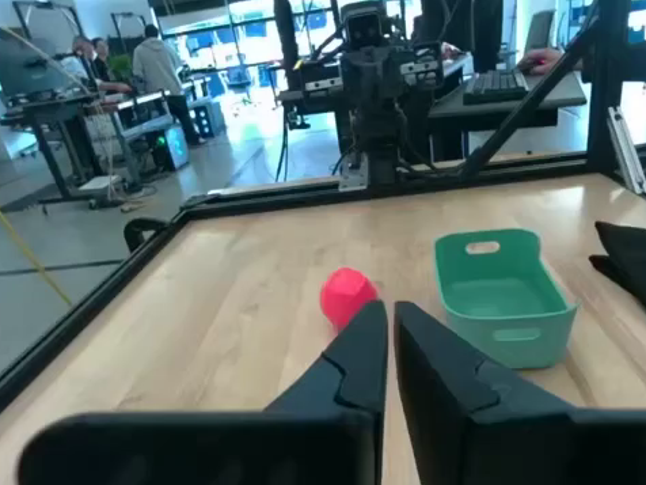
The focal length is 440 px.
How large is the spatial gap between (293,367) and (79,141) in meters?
4.759

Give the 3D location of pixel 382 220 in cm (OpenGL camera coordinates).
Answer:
(9.2, 3.3, -67.1)

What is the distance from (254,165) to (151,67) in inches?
56.04

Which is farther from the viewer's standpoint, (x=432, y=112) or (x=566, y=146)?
(x=432, y=112)

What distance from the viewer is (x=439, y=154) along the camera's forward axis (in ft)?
3.717

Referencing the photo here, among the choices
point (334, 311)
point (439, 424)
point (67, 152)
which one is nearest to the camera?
point (439, 424)

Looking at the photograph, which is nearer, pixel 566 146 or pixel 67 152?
pixel 566 146

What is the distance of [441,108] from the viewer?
110.9 centimetres

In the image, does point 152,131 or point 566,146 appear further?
point 152,131

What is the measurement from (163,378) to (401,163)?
0.525 metres

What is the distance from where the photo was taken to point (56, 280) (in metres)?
2.868

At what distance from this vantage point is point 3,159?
5047mm

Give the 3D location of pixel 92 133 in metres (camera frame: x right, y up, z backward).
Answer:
(-2.171, 1.028, -4.306)

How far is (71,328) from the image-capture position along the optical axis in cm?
51.8

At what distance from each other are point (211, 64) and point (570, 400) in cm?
495.0

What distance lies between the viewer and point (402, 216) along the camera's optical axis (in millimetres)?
674

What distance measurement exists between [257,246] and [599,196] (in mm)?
510

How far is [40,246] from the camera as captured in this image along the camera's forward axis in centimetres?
352.4

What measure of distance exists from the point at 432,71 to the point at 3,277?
11.287ft

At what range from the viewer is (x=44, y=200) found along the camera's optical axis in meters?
4.539

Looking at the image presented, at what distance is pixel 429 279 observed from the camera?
491 millimetres

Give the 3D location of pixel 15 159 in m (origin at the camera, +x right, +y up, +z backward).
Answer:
(-3.389, 0.915, -5.067)

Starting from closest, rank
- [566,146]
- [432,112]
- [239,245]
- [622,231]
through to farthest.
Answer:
1. [622,231]
2. [239,245]
3. [566,146]
4. [432,112]
